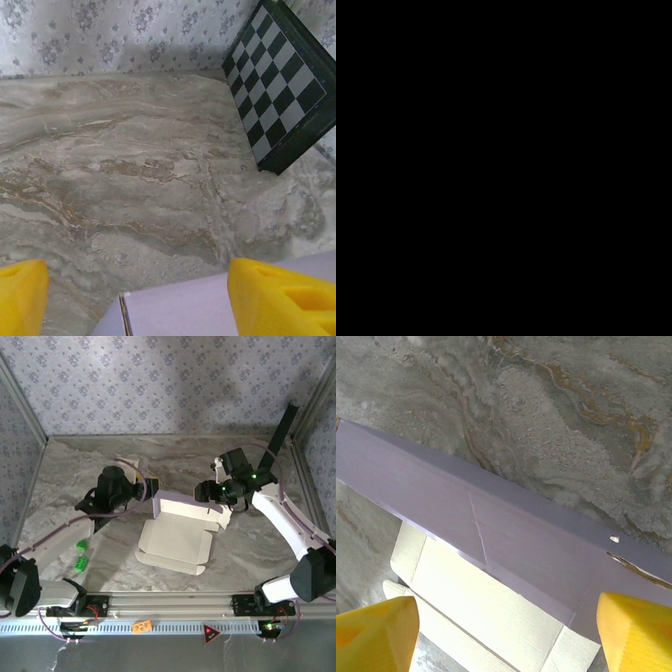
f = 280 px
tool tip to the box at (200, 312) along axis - 1.7 in
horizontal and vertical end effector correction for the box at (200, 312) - 1.5 in right / 3.0 in down
